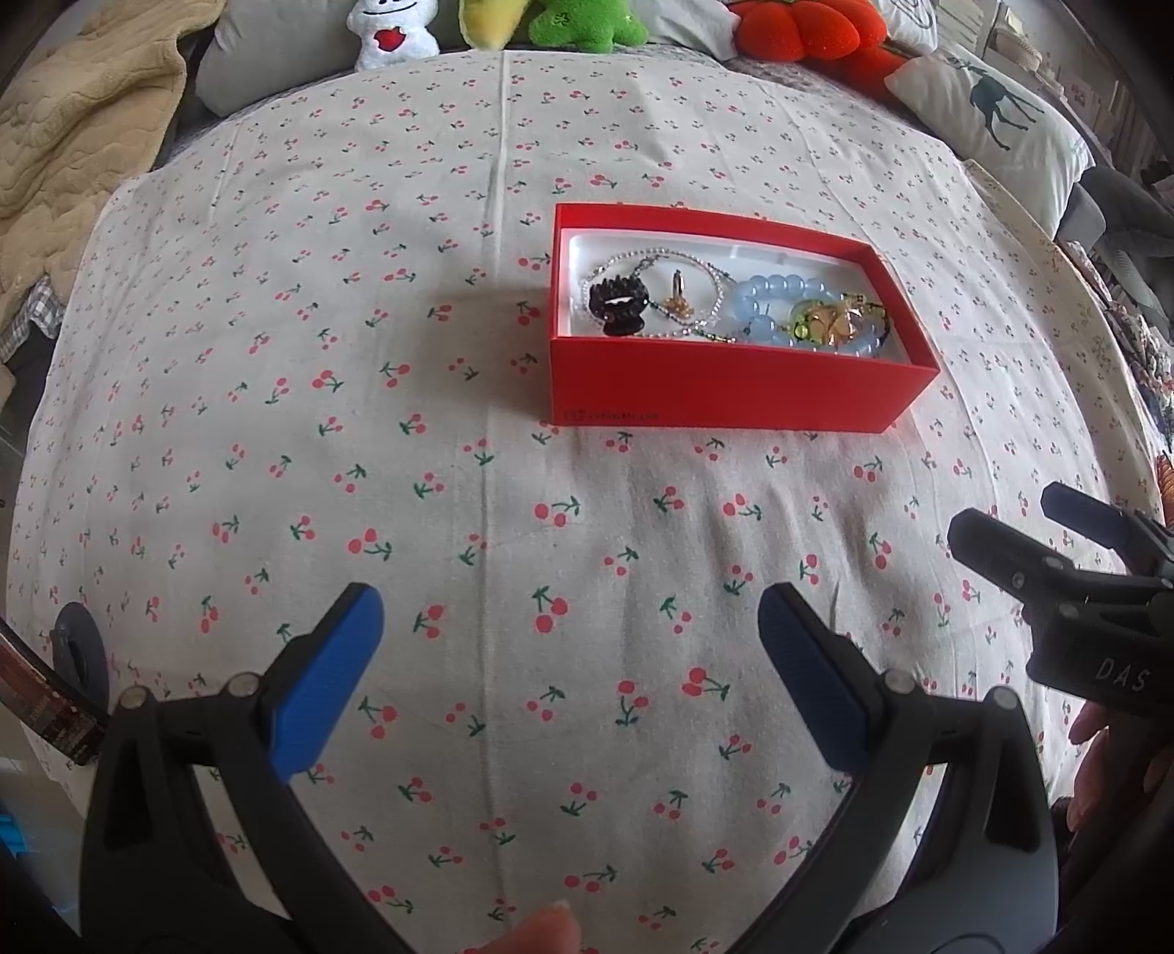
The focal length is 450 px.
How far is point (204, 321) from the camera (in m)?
0.220
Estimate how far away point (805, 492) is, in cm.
18.7
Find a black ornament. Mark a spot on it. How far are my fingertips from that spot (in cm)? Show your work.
Where the fingertips would meet: at (566, 580), depth ≈ 13.1 cm
Black ornament: at (617, 299), depth ≈ 16.8 cm
Ahead = object depth − fingertip depth = 16.8 − 13.1 = 3.7 cm
Right of the fingertips ≈ 2.0 cm
Down from the fingertips ≈ -9.9 cm
Straight-line distance = √(ahead² + right² + down²) = √(3.7² + 2.0² + (-9.9)²) = 10.8 cm
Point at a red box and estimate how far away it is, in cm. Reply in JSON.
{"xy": [609, 382], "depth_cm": 17.2}
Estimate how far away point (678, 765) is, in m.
0.132
